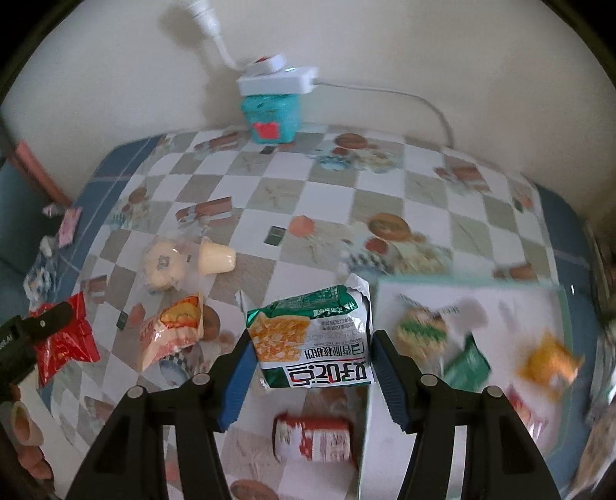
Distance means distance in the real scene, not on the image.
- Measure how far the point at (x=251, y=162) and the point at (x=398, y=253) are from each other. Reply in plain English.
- Just about 10.2 in.
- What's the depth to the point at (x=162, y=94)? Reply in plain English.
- The camera is 12.7 in from the point at (x=162, y=94).
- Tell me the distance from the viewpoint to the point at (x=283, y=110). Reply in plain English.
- Roughly 11.3 in from the viewpoint.
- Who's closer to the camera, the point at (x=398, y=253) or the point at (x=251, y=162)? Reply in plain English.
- Pretty sure it's the point at (x=398, y=253).
